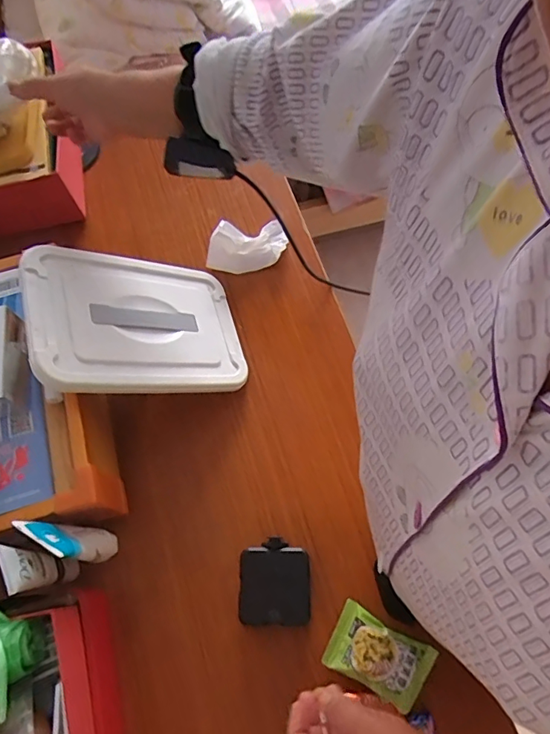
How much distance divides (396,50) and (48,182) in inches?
21.33

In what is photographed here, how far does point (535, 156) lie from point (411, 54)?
5.27 inches

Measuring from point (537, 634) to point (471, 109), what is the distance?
0.806 feet

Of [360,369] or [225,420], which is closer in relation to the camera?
[360,369]

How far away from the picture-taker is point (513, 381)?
0.627ft

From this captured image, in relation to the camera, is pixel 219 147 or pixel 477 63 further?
pixel 219 147

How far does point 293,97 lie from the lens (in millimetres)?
400

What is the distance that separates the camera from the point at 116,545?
0.539 m

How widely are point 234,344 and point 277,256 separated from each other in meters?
0.150

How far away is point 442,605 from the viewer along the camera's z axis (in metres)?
0.289

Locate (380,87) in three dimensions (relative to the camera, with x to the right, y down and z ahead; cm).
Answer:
(6.7, -17.6, 30.6)

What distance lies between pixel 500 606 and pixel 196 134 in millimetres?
461

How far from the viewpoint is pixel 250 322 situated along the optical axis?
63.7cm

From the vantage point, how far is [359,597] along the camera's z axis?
0.506 m

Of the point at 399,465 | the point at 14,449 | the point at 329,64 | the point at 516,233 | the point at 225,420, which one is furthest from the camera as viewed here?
the point at 225,420

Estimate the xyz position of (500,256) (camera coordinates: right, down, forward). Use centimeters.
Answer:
(10.2, -5.0, 21.9)

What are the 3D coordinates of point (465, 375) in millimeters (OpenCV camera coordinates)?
(92, 4, 235)

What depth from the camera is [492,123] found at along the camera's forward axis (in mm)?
234

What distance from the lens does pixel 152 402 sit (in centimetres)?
57.7

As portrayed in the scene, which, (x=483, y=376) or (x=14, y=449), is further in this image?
(x=14, y=449)

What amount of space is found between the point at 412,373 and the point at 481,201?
0.318 ft

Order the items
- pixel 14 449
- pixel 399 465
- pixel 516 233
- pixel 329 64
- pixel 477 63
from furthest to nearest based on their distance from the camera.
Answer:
1. pixel 14 449
2. pixel 329 64
3. pixel 399 465
4. pixel 477 63
5. pixel 516 233

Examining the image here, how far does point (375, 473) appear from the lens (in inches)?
14.02
